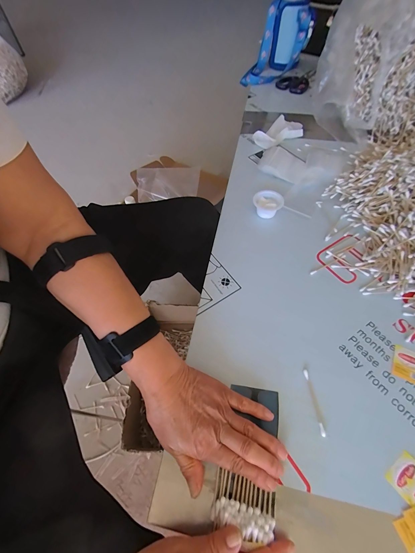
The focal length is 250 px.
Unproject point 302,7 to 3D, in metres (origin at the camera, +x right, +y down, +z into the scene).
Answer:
(0.259, -0.730, 0.677)

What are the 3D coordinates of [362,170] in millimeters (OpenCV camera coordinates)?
(288, -196, 463)

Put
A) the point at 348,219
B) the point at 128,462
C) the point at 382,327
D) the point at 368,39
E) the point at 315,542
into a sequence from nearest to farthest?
the point at 315,542
the point at 382,327
the point at 348,219
the point at 368,39
the point at 128,462

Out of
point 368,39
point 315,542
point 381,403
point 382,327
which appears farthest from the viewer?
point 368,39

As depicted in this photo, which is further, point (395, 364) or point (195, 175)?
point (195, 175)

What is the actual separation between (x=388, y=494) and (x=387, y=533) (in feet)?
0.102

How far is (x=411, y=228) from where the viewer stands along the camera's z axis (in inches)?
15.04

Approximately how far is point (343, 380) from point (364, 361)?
41 mm

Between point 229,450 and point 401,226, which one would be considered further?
point 401,226

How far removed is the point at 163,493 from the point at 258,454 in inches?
4.33

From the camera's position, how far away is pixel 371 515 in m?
0.250

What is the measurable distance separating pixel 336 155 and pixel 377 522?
602 millimetres

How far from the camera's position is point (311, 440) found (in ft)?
0.943

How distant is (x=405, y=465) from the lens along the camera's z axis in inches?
10.57

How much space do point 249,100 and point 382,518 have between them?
2.930 feet

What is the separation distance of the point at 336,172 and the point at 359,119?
0.147 metres

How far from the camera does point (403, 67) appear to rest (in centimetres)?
48.4

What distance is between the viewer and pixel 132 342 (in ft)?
0.869

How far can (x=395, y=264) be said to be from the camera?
0.390 metres

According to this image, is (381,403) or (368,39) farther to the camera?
(368,39)

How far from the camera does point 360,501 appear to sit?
256 mm

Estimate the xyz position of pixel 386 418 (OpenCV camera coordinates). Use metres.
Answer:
(0.211, 0.167, 0.293)

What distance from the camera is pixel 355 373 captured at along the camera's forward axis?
0.321 metres
